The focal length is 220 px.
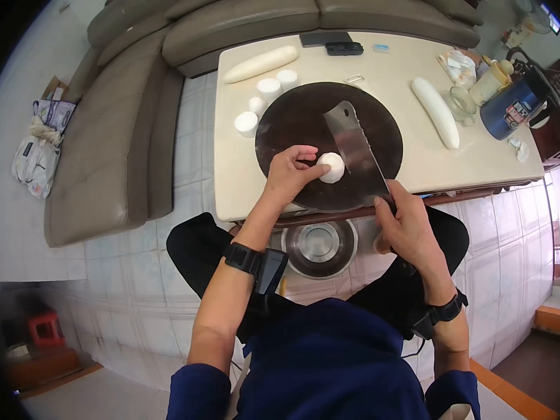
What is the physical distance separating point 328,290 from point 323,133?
0.653 metres

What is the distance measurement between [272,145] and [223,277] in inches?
11.03

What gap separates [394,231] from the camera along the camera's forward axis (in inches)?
9.53

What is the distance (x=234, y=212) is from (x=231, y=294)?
212 mm

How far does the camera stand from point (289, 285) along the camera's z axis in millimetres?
843

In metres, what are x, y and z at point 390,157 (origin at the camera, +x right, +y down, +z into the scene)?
(0.224, -0.111, 0.393)

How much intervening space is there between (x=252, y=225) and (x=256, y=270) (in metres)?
0.068

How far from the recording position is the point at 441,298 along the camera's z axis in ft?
0.711

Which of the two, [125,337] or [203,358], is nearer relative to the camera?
[203,358]

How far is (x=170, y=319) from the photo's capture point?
3.202 ft

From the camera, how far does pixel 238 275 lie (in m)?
0.304

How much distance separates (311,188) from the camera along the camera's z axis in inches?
16.12

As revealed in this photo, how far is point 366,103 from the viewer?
41.7 cm

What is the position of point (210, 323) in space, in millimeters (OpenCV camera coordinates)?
(-106, 165, 274)

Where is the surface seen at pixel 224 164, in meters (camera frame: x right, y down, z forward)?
(-0.131, -0.106, 0.490)

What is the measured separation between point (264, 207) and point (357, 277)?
0.697m

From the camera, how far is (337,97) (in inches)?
16.95

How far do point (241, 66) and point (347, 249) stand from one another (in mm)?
763

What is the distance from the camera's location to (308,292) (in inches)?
32.81
